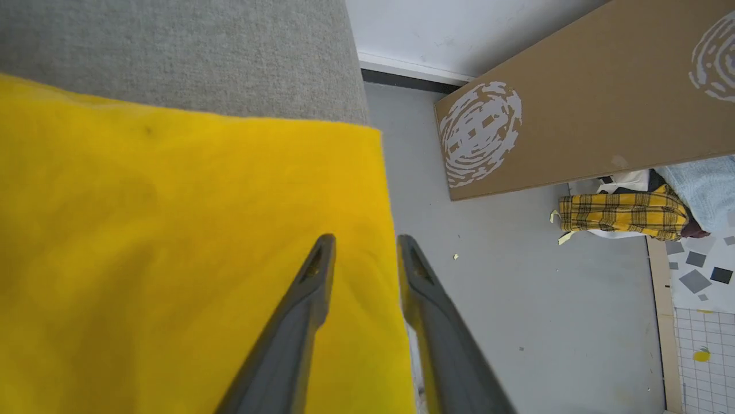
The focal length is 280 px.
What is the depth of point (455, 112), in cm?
63.5
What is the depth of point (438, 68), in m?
0.601
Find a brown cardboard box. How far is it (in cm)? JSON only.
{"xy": [608, 102], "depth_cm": 41.1}
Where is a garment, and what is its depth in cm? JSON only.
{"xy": [649, 213], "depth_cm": 83.2}
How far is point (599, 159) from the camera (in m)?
0.428
